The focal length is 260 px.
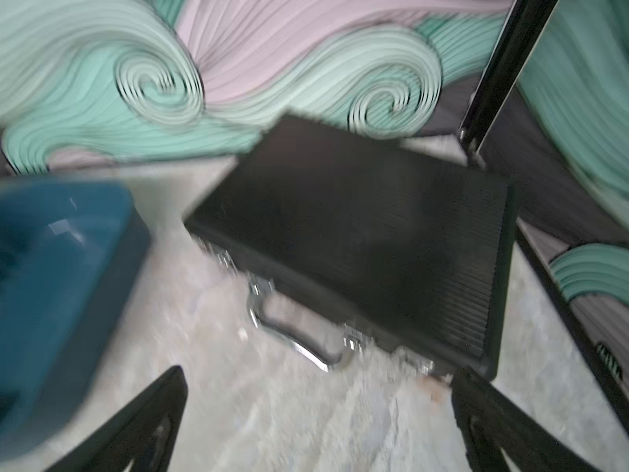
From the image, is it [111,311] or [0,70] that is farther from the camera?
[0,70]

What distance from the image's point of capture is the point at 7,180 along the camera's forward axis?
406mm

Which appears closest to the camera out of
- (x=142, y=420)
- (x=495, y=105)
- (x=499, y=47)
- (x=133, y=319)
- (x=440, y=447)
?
(x=142, y=420)

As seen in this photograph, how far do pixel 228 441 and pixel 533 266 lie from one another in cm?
35.1

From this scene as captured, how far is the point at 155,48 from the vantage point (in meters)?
0.334

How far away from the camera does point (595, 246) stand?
0.884 ft

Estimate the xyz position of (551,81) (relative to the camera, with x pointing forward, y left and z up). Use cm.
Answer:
(29.8, -26.6, 16.2)

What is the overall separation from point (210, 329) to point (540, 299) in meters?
0.344

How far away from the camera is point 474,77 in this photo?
393 mm

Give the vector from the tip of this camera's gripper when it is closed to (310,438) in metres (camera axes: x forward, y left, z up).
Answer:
(0.124, 0.003, -0.106)

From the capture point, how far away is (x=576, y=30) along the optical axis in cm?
26.9

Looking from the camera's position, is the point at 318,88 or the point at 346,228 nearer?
the point at 346,228

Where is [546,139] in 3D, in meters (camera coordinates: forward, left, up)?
(0.312, -0.272, 0.106)

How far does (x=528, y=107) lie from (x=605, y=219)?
0.502 ft

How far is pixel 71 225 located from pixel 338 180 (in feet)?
1.145

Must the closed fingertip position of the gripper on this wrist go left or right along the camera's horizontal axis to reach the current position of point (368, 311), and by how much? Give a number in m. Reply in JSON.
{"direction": "right", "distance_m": 0.044}

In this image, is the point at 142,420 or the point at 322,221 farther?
the point at 322,221

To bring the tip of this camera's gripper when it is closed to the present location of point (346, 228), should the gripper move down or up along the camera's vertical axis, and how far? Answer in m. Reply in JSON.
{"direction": "up", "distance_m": 0.057}

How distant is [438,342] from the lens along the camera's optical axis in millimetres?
201

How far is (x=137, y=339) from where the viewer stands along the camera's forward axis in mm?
267

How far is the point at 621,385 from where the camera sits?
24.1cm

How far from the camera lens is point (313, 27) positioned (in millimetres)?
333

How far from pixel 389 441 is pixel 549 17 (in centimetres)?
43.8

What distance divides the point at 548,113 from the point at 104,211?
544mm

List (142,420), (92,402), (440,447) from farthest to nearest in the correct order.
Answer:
1. (92,402)
2. (440,447)
3. (142,420)

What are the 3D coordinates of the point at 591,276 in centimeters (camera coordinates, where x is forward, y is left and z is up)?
(27.5, -28.5, -3.9)

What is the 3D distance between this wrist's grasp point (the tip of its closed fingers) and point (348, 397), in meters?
0.165
